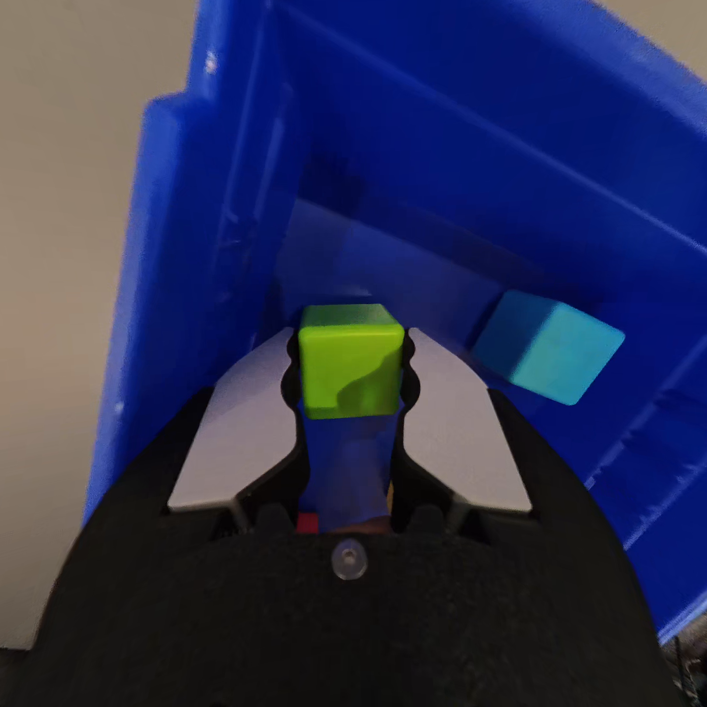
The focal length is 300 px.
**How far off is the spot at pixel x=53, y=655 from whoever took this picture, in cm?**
Maybe 4 centimetres.

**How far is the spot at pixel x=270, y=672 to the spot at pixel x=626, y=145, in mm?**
Estimated: 115 millimetres.

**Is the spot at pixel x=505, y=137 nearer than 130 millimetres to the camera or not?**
yes

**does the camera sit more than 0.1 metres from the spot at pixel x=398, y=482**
no

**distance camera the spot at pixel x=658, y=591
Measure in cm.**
The camera is 12 centimetres from the spot at pixel x=658, y=591.

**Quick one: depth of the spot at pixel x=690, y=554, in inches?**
Approximately 5 inches.

